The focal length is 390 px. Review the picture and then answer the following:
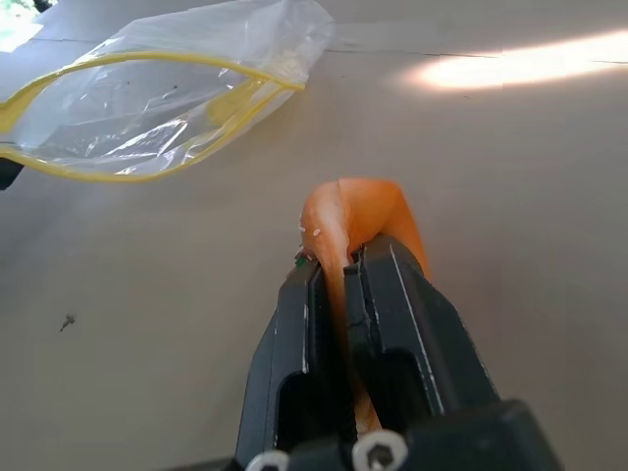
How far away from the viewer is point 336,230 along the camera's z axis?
0.283 ft

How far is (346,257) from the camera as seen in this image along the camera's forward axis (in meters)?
0.082

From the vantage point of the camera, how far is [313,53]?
234 millimetres

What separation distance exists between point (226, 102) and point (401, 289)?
175 millimetres

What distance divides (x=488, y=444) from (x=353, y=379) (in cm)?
2.6

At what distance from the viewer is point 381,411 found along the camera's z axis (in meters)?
0.064

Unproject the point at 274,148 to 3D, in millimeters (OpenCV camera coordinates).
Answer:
(-18, -43, 194)

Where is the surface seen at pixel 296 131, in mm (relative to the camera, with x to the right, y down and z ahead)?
(-6, -53, 199)

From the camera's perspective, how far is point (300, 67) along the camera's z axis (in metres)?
0.222

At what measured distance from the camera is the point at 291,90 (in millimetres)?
213

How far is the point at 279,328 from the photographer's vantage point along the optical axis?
68 millimetres

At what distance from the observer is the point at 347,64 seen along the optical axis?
230 millimetres

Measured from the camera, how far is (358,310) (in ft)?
0.216

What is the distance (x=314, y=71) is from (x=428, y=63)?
6.5cm

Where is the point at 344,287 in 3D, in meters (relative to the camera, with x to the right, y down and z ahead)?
(0.006, 0.010, 0.071)
